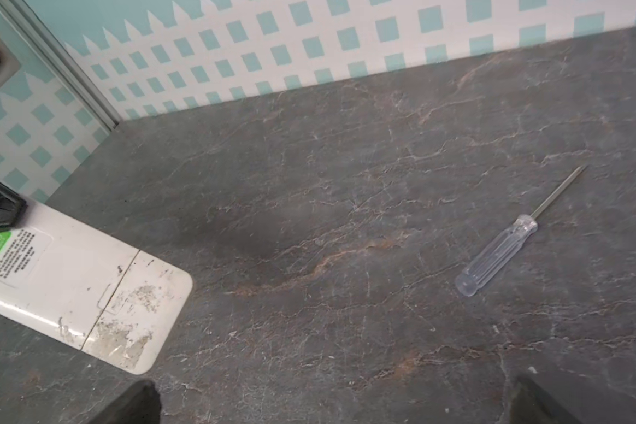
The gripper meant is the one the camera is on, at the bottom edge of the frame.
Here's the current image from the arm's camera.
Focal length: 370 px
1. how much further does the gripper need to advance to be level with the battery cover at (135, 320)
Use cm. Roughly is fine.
9 centimetres or so.
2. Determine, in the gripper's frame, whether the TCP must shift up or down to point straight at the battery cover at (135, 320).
Move the gripper down.
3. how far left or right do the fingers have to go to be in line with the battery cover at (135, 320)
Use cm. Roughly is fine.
Something like 11 centimetres to the left.
